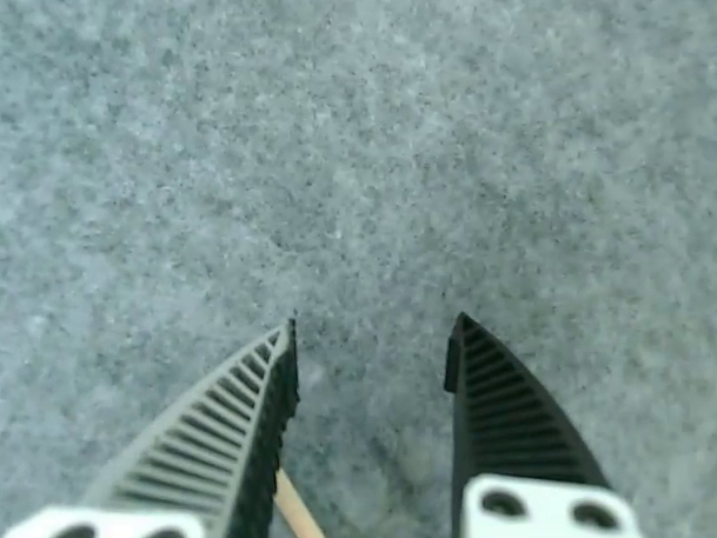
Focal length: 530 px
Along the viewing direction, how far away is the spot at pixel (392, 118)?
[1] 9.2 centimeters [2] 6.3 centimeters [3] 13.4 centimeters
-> 3
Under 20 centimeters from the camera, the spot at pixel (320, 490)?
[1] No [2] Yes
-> 2
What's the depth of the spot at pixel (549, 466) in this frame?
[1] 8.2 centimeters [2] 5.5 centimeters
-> 1
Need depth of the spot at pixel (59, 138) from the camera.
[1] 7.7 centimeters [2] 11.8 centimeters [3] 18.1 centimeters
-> 2
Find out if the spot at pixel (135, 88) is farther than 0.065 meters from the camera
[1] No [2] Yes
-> 2
